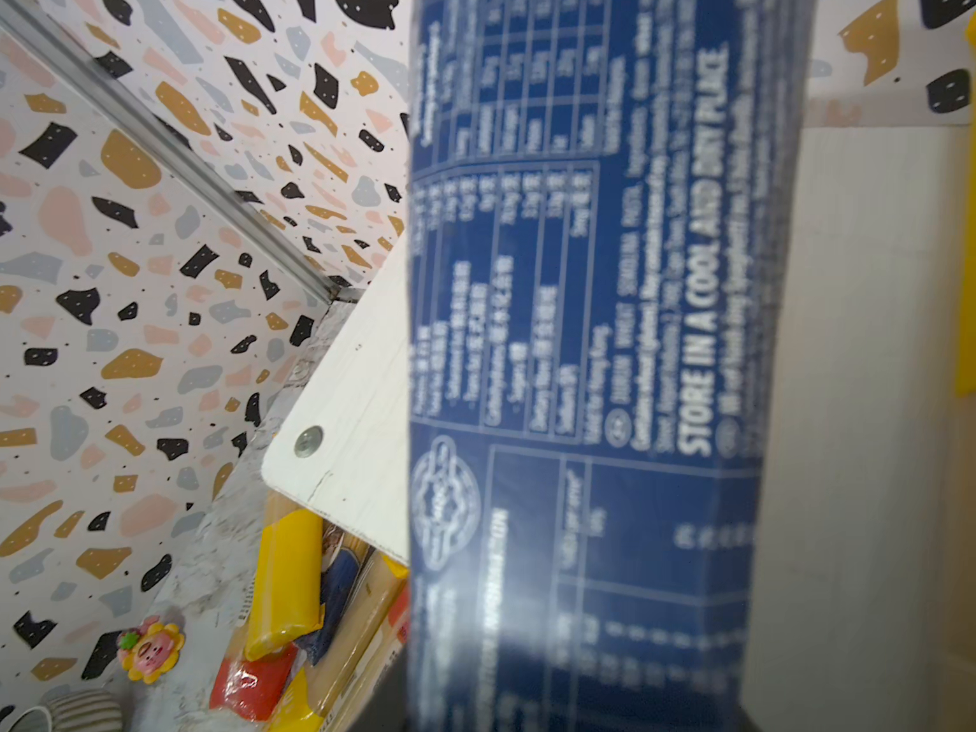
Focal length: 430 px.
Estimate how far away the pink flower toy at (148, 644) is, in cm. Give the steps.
Physical size ≈ 6.1 cm
Edge pixels: (137, 630), (168, 671)
Apparent size = √((168 − 137)² + (671 − 630)²) = 51 px
Depth = focal length × physical size / apparent size = 430 × 6.1 / 51 = 51.4 cm
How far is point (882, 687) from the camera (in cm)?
9.3
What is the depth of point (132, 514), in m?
0.609
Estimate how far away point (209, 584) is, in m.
0.570
